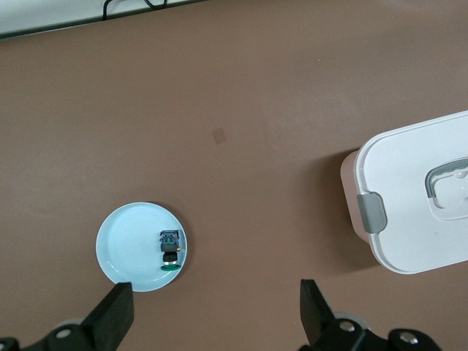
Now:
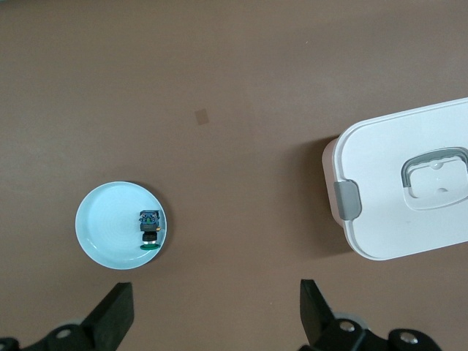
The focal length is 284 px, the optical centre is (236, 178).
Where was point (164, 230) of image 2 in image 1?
[184, 250]
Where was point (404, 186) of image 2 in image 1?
[429, 196]
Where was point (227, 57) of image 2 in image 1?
[242, 77]
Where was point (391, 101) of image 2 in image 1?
[406, 113]
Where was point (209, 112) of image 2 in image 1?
[226, 131]
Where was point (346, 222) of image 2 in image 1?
[372, 235]
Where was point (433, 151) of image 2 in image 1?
[456, 160]
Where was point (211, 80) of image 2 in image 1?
[227, 99]
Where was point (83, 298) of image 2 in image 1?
hidden
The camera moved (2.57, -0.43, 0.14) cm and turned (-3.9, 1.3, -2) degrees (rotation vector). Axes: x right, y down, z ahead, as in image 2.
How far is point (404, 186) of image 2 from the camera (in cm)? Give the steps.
Match in image 1: (429, 196)
Lens distortion: small
Corrected for the turn = (429, 196) rotated by (3.9, -1.3, 2) degrees = (419, 183)
Shift in x = 419 - 404 = 15 px
Pixels from centre = 419 - 236 = 183 px
Depth = (focal length * move right - pixels from centre * move ahead) / shift = (284 * 2.57 - 183 * 0.14) / 15 = (729.88 - 25.62) / 15 = 704.26 / 15 = 47.0 cm
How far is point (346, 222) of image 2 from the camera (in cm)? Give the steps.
Match in image 1: (372, 235)
Lens distortion: small
Corrected for the turn = (372, 235) rotated by (3.9, -1.3, 2) degrees = (361, 219)
Shift in x = 361 - 346 = 15 px
Pixels from centre = 361 - 236 = 125 px
Depth = (focal length * move right - pixels from centre * move ahead) / shift = (284 * 2.57 - 125 * 0.14) / 15 = (729.88 - 17.5) / 15 = 712.38 / 15 = 47.5 cm
